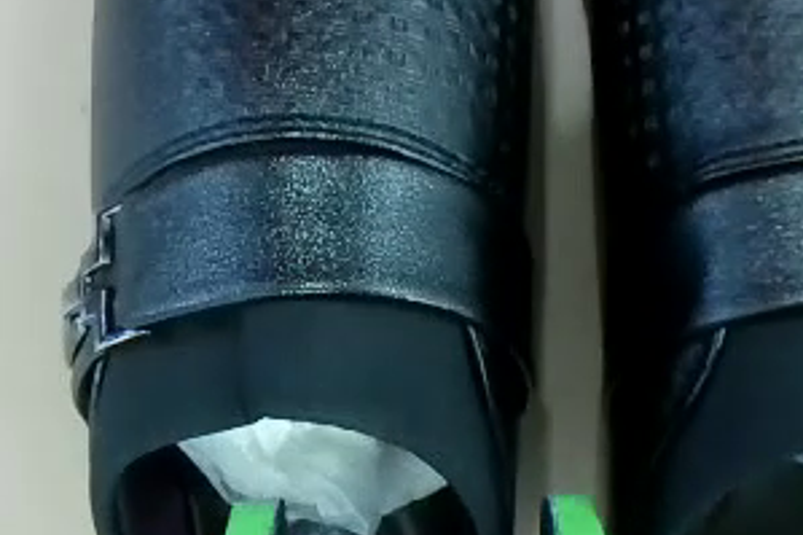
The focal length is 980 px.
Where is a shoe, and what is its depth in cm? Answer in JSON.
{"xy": [299, 326], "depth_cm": 13.1}
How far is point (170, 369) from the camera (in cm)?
13.4
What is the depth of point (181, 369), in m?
0.133
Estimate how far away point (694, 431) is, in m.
0.134
